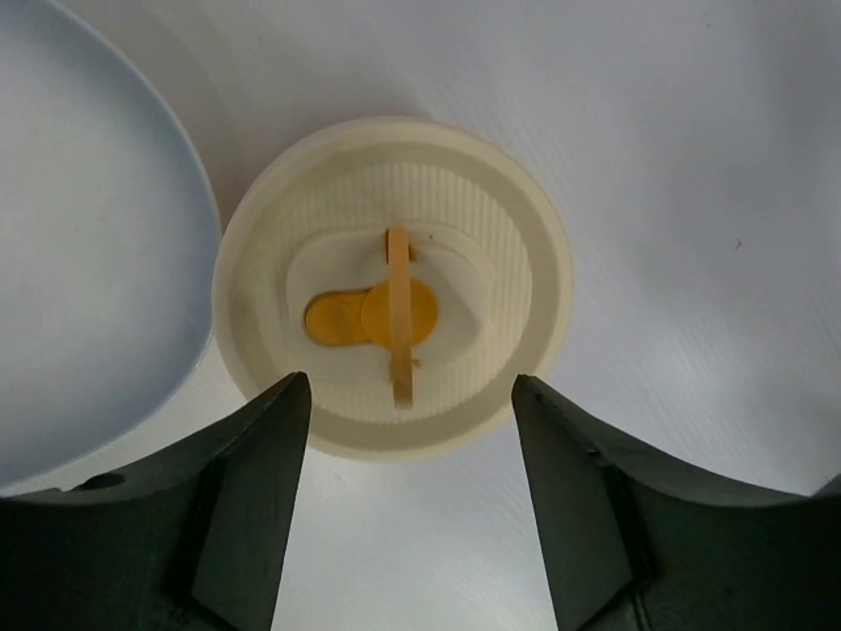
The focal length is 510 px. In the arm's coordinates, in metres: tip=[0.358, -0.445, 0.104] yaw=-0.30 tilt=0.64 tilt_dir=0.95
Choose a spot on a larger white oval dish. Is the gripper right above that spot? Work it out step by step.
Larger white oval dish: at (79, 264)
Where the gripper would land: (411, 379)
Offset right in the picture ~ -0.114 m
Offset up in the picture ~ 0.026 m
Picture right, in the arm's axes = (cos(yaw), sin(yaw)) = (cos(-0.30), sin(-0.30)) = (0.955, -0.296)
Picture up, in the arm's axes = (-sin(yaw), cos(yaw)) = (0.296, 0.955)
Move = offset right * picture right + offset up * picture up = -0.114 * (0.955, -0.296) + 0.026 * (0.296, 0.955) = (-0.101, 0.059) m
Goal = tip + move = (0.358, -0.445) + (-0.101, 0.059) = (0.257, -0.386) m
Length of the move = sqrt((-0.101)**2 + 0.059**2) = 0.117 m
Lined up (within 0.02 m)? 0.117 >= 0.02, so no
